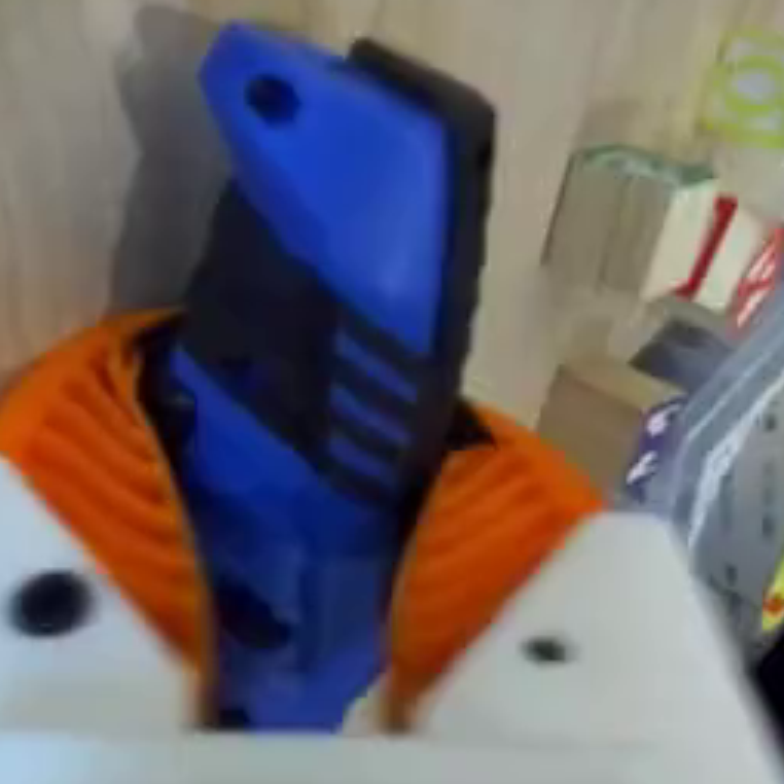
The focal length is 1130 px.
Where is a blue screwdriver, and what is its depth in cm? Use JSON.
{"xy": [316, 371], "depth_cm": 17.0}
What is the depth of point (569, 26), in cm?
26.0
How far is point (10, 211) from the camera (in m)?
0.164
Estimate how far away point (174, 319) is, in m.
0.189
